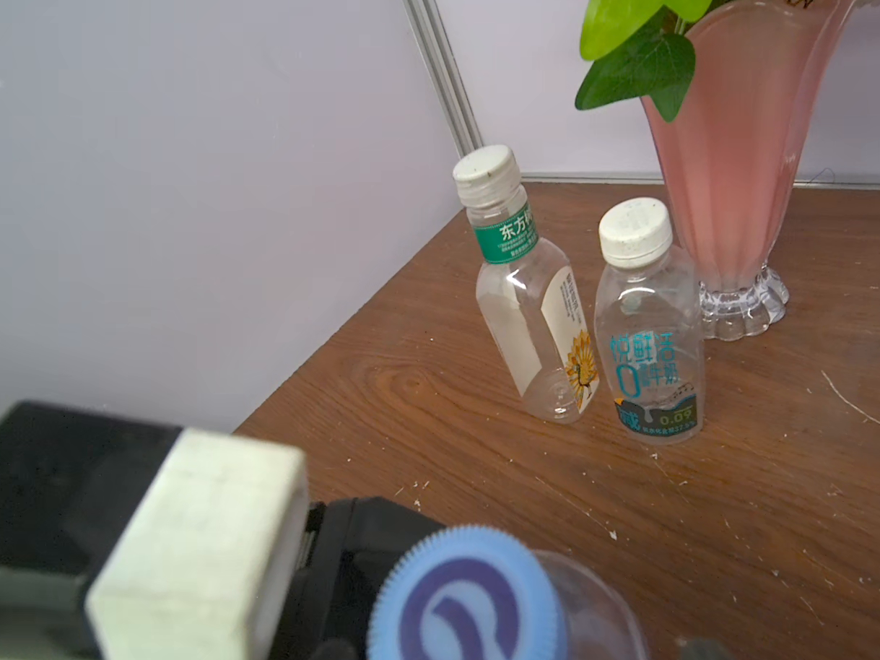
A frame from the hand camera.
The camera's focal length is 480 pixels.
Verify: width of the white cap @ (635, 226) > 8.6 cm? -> Nope.
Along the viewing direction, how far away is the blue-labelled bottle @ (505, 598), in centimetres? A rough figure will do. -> Around 7 cm.
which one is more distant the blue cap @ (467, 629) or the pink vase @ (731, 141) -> The pink vase.
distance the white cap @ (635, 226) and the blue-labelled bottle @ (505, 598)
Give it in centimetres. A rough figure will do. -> Around 25 cm.
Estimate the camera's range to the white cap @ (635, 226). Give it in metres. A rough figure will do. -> Around 0.28 m.
